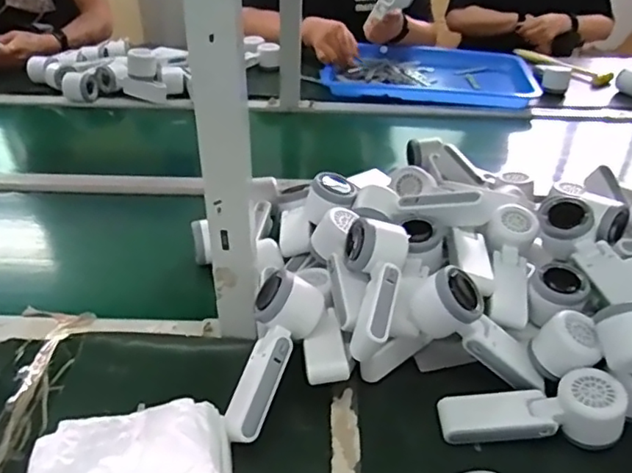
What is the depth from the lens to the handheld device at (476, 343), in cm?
56.6
